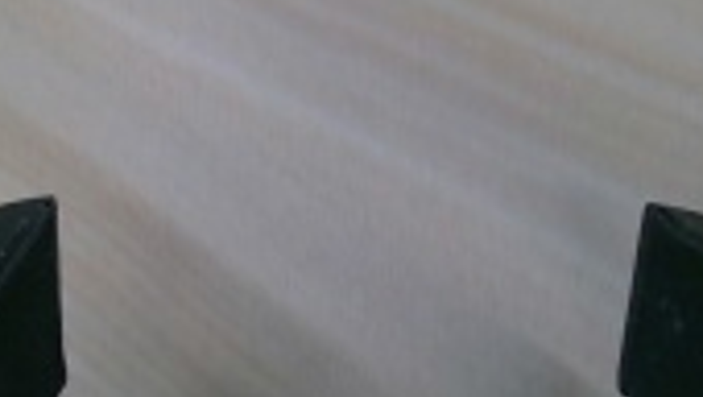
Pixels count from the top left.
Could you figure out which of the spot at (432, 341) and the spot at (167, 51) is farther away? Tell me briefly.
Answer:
It's the spot at (167, 51).
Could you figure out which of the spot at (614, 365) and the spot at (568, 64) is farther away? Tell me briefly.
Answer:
It's the spot at (568, 64).
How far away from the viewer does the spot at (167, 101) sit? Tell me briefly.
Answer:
About 14.3 centimetres.
